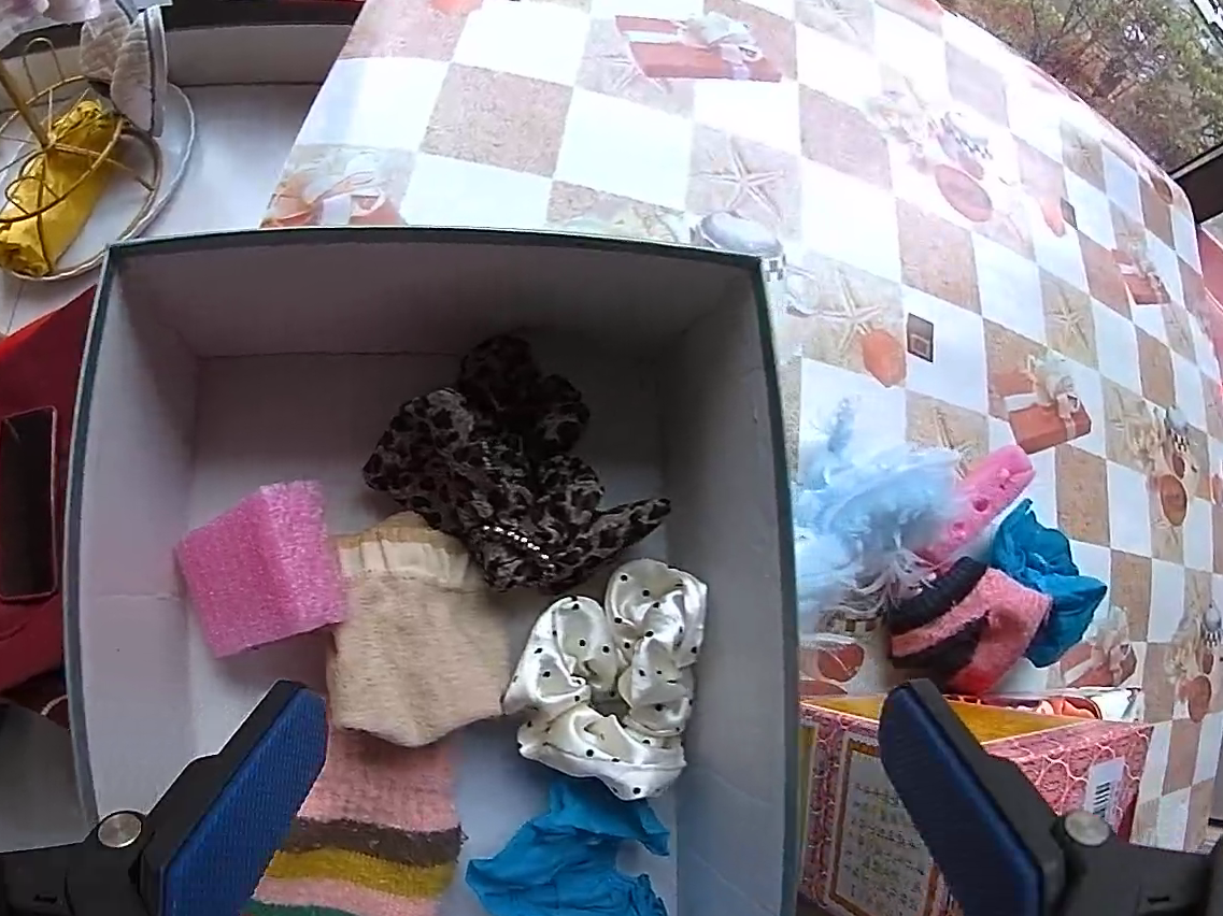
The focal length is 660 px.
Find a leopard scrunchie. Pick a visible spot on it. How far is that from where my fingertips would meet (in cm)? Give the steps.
Where the fingertips would meet: at (600, 671), depth ≈ 13.1 cm
Leopard scrunchie: at (500, 464), depth ≈ 23.3 cm
Ahead = object depth − fingertip depth = 23.3 − 13.1 = 10.2 cm
Right of the fingertips ≈ -3.6 cm
Down from the fingertips ≈ -4.7 cm
Total distance = √(ahead² + right² + down²) = √(10.2² + (-3.6)² + (-4.7)²) = 11.8 cm
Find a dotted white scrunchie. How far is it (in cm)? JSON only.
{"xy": [619, 674], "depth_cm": 22.9}
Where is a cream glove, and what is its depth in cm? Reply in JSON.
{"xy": [414, 637], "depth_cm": 20.7}
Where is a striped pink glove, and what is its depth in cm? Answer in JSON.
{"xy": [360, 884], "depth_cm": 20.5}
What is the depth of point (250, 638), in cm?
19.3
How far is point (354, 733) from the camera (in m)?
0.211
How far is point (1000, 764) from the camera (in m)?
0.077
